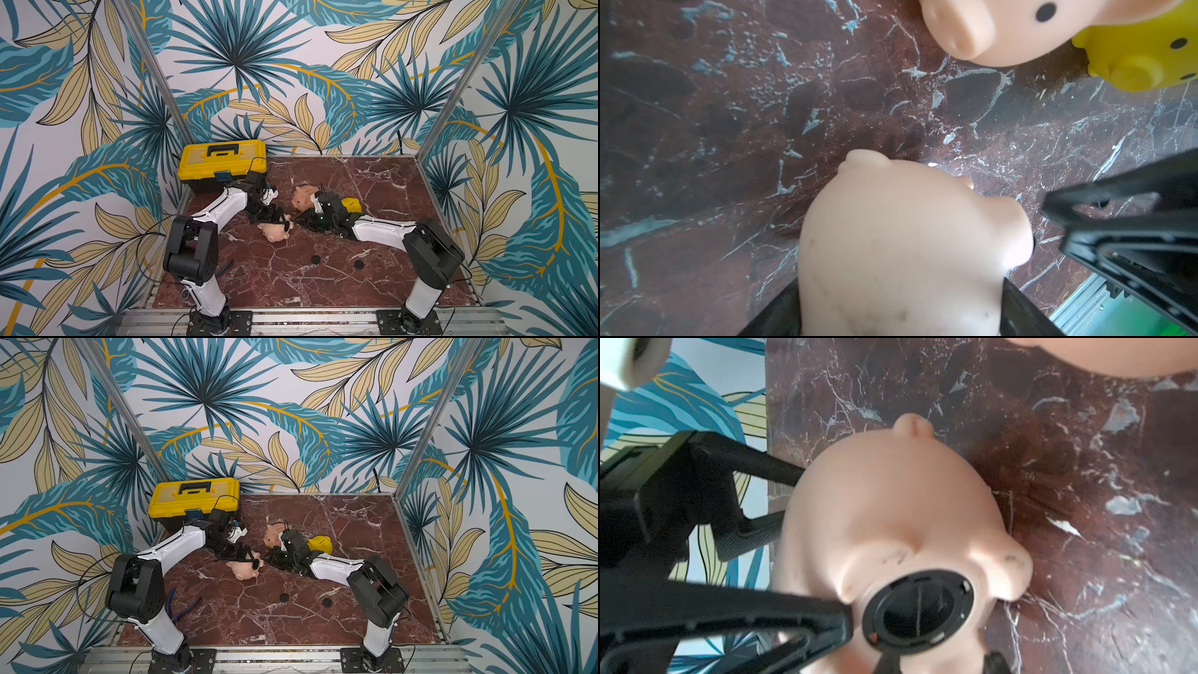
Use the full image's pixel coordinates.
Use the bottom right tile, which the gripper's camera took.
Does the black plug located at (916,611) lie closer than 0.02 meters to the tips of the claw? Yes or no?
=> no
